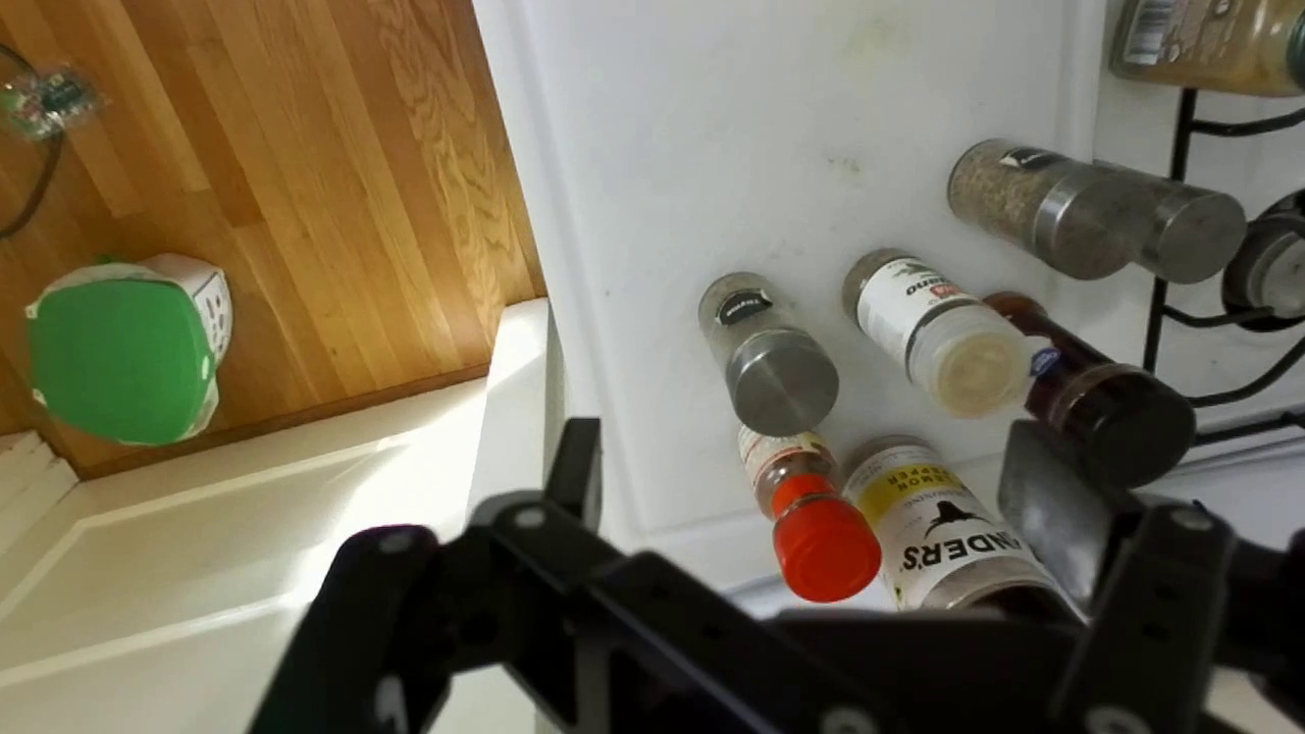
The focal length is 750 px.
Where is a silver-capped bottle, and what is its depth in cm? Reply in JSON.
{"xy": [766, 352], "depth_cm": 30.4}
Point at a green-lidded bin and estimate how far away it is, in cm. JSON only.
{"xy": [117, 352], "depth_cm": 111.5}
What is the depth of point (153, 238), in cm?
126.3
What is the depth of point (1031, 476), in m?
0.15
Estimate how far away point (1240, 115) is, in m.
0.41
